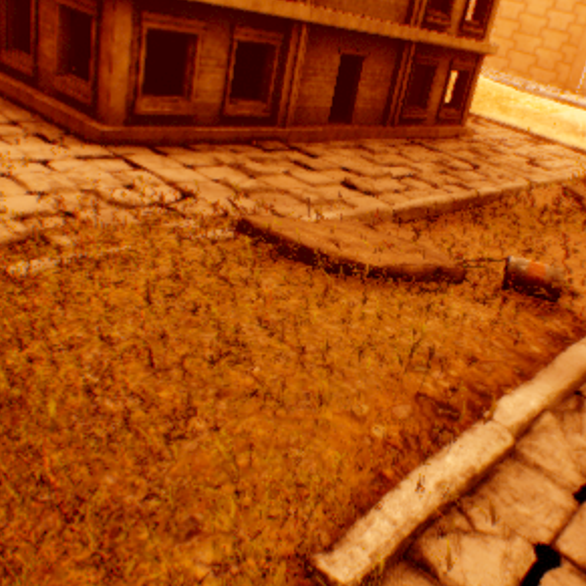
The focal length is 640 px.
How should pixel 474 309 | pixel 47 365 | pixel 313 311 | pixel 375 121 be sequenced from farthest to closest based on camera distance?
pixel 375 121 → pixel 474 309 → pixel 313 311 → pixel 47 365

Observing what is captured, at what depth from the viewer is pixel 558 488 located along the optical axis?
209 inches

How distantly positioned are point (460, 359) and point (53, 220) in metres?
6.38

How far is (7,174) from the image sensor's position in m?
11.3

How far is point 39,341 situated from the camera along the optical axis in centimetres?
650

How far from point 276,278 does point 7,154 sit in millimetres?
6762

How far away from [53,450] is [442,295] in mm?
5384

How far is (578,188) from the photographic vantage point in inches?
716

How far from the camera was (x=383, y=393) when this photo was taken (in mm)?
5788

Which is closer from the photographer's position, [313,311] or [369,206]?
[313,311]

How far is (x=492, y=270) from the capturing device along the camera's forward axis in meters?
9.97

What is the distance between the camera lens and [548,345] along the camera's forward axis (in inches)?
313

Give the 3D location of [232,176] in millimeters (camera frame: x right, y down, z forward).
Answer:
(-1177, -2448, 13645)

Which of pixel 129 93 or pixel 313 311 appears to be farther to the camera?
pixel 129 93

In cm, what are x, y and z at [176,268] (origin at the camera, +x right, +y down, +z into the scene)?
(-126, -28, 747)

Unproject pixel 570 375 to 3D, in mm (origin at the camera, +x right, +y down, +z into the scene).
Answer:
(3081, 908, 6789)

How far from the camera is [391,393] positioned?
582 centimetres

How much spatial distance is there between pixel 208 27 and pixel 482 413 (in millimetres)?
12039

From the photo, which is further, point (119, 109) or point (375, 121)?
point (375, 121)

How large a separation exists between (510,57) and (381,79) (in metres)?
32.3

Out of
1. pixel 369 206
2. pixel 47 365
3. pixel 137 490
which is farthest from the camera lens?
pixel 369 206

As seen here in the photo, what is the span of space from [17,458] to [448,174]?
1474 cm

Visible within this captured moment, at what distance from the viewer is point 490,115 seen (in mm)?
31213
